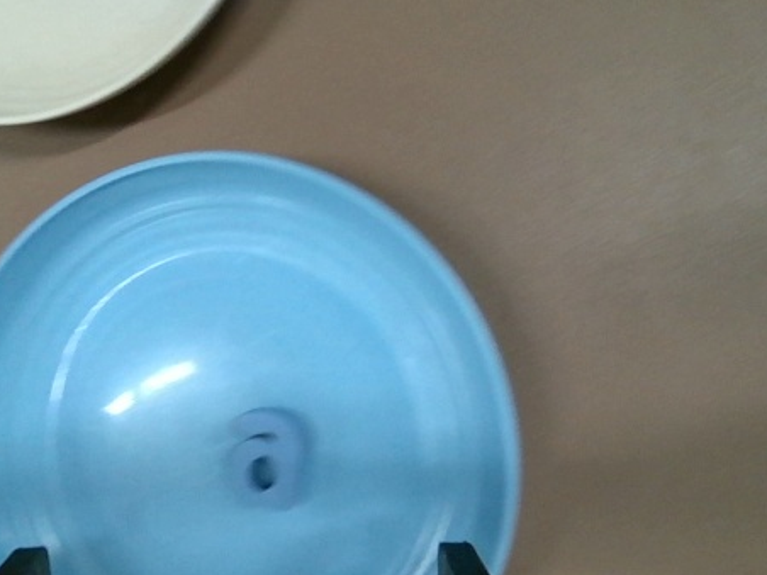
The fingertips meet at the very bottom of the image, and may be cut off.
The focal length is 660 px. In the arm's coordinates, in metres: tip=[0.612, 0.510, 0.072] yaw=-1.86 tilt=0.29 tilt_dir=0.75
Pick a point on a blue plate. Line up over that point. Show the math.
Blue plate: at (83, 331)
Spot straight below the gripper: (307, 490)
Offset right in the picture ~ -0.084 m
Offset up in the picture ~ 0.057 m
Picture right, in the arm's axes = (cos(yaw), sin(yaw)) = (cos(-1.86), sin(-1.86)) = (-0.285, -0.958)
Picture up, in the arm's axes = (-sin(yaw), cos(yaw)) = (0.958, -0.285)
Move = offset right * picture right + offset up * picture up = -0.084 * (-0.285, -0.958) + 0.057 * (0.958, -0.285) = (0.079, 0.064) m
Goal = tip + move = (0.612, 0.510) + (0.079, 0.064) = (0.691, 0.574) m
Length of the move = sqrt(0.079**2 + 0.064**2) = 0.102 m
Lined up already (within 0.02 m)? 0.102 >= 0.02, so no
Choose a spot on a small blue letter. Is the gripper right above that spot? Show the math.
Small blue letter: at (267, 463)
Spot straight below the gripper: (307, 490)
Offset right in the picture ~ -0.015 m
Offset up in the picture ~ 0.008 m
Picture right, in the arm's axes = (cos(yaw), sin(yaw)) = (cos(-1.86), sin(-1.86)) = (-0.285, -0.958)
Picture up, in the arm's axes = (-sin(yaw), cos(yaw)) = (0.958, -0.285)
Move = offset right * picture right + offset up * picture up = -0.015 * (-0.285, -0.958) + 0.008 * (0.958, -0.285) = (0.012, 0.012) m
Goal = tip + move = (0.612, 0.510) + (0.012, 0.012) = (0.624, 0.522) m
Length of the move = sqrt(0.012**2 + 0.012**2) = 0.017 m
Lined up (within 0.02 m)? 0.017 < 0.02, so yes
